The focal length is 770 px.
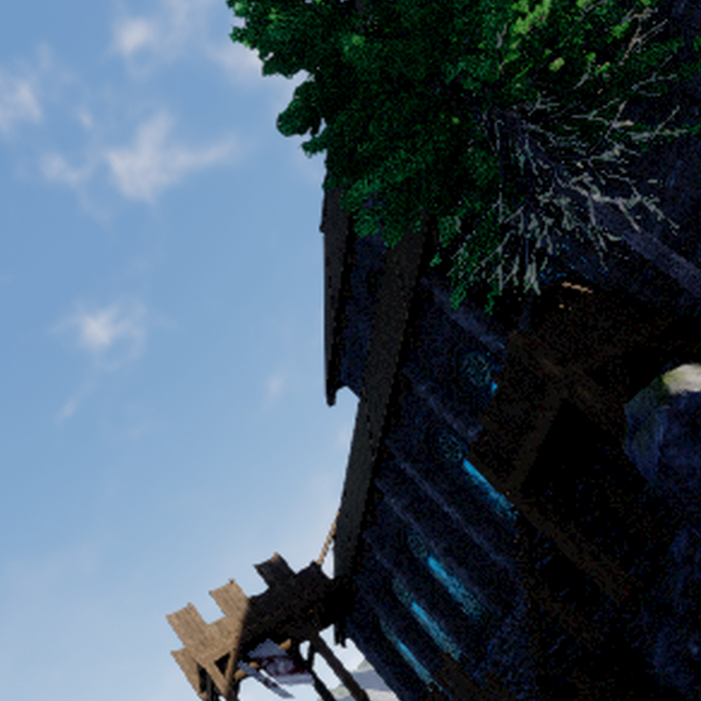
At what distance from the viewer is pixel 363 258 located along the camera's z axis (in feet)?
89.5

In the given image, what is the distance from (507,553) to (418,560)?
513 centimetres

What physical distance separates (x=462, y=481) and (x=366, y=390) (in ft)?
19.1

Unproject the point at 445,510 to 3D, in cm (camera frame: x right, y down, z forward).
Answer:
(269, 480, 2223)

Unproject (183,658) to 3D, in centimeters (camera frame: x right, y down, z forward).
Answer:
(-671, 1242, 2865)

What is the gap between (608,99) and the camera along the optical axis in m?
12.4

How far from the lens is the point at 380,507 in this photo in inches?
1027

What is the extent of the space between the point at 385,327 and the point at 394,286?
5.35 feet

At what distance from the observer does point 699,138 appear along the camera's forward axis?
13.7m

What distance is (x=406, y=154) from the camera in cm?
1222

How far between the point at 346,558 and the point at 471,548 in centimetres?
838

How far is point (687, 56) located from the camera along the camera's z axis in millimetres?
13514

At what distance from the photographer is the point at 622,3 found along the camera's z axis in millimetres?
14101

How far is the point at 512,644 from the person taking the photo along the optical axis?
21.5m

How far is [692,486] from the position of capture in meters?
9.29

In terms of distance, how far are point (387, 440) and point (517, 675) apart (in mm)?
7903

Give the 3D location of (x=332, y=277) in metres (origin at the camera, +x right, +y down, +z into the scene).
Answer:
(-0.84, -2.53, 30.53)
